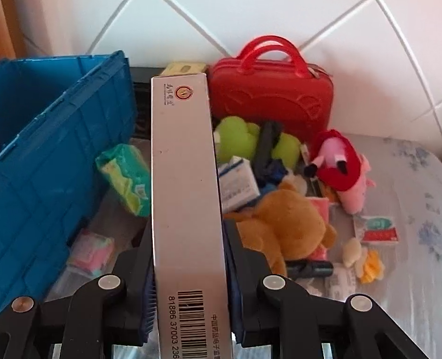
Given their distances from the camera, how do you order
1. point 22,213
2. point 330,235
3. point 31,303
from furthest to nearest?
point 330,235
point 22,213
point 31,303

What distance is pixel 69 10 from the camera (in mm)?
648

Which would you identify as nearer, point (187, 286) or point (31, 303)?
point (31, 303)

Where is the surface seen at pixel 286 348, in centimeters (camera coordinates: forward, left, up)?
(5.8, -1.6, -3.9)

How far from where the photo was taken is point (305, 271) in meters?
0.466

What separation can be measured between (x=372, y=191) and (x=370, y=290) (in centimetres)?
27.6

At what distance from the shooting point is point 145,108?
2.363ft

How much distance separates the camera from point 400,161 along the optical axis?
2.489 ft

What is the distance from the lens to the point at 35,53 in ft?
2.458

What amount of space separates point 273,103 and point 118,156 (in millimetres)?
346

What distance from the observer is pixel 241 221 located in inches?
18.10

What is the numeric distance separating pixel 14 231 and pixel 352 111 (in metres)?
0.866

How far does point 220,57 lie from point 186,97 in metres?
0.681

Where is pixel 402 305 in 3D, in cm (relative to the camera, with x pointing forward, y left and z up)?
(46.2, -36.4, -25.6)

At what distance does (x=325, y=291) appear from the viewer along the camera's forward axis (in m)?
0.494

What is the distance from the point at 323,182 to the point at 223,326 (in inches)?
22.32

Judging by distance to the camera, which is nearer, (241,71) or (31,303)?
(31,303)

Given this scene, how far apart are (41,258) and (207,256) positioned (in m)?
0.404

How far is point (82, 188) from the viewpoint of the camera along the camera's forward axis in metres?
0.465

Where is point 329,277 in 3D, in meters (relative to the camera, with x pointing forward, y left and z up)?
(0.507, -0.206, -0.187)

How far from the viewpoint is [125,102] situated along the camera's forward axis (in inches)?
22.59

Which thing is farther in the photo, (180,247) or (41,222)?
(41,222)

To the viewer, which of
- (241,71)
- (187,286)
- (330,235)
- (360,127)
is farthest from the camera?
(360,127)
